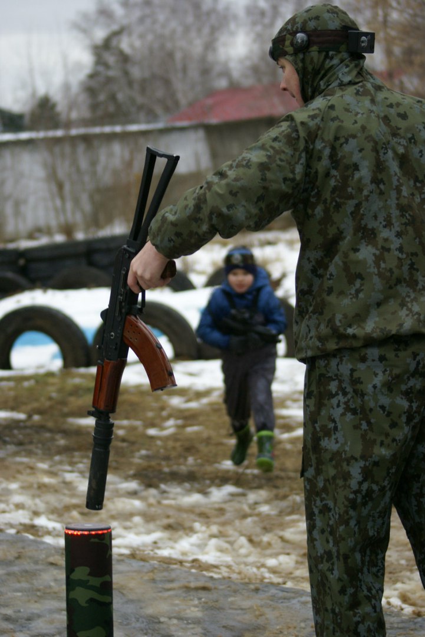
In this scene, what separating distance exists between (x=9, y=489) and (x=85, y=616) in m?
2.59

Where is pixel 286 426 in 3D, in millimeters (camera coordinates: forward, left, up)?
(7379, -589, -853)

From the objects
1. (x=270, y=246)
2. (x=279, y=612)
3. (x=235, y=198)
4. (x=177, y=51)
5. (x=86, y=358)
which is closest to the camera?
(x=235, y=198)

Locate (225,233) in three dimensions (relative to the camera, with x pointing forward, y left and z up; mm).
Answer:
(2314, -32, 210)

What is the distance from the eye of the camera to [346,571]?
2436mm

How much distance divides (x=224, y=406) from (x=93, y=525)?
5430 millimetres

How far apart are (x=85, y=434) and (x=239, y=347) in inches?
63.8

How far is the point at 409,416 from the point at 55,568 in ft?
6.66

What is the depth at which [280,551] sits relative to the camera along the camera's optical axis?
14.9 ft

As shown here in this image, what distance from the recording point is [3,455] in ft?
20.3

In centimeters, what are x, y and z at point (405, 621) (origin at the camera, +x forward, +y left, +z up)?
(341, -71, -111)

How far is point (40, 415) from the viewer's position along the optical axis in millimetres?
7742

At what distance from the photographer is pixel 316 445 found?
8.21 ft

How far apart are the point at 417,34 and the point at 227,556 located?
10590 mm

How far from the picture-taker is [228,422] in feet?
25.1

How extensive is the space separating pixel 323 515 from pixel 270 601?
1.27 metres

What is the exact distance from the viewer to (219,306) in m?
6.25

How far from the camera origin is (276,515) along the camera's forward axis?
5.18 m

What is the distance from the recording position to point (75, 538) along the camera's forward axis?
272 centimetres

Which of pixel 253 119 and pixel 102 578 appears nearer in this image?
pixel 102 578

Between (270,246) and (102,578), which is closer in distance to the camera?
(102,578)

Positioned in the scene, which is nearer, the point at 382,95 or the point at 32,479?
the point at 382,95

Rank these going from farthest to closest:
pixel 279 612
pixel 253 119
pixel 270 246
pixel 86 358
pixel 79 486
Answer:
pixel 253 119, pixel 270 246, pixel 86 358, pixel 79 486, pixel 279 612
